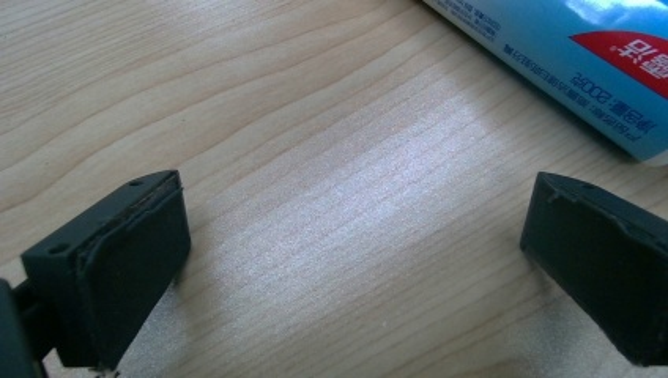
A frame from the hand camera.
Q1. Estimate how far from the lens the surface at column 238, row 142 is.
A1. That's 4.4 inches.

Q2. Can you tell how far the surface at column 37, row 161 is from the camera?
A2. It's about 4.2 inches away.

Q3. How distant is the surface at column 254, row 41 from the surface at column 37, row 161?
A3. Roughly 3.2 inches in a straight line.

